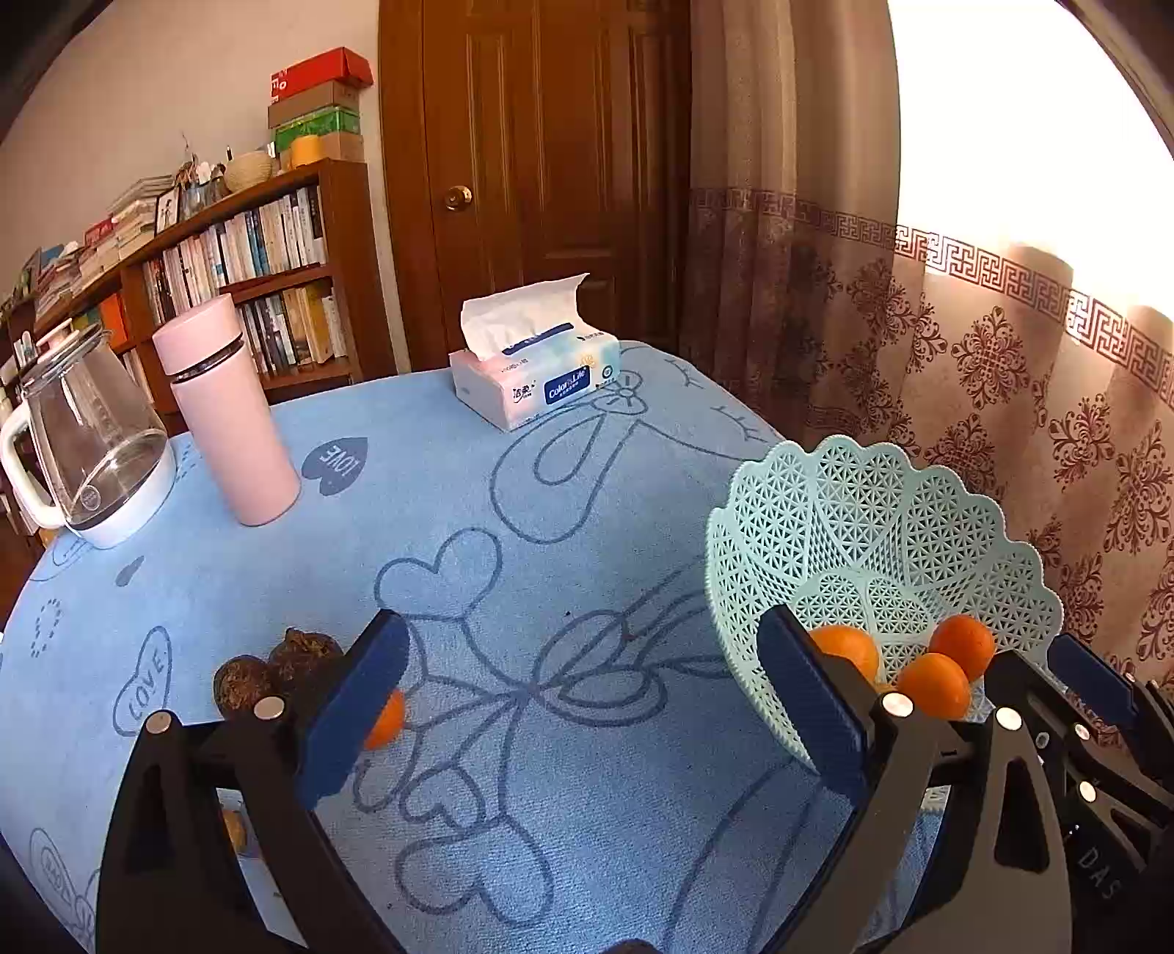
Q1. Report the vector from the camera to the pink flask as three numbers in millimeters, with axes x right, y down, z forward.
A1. (-230, -15, 247)

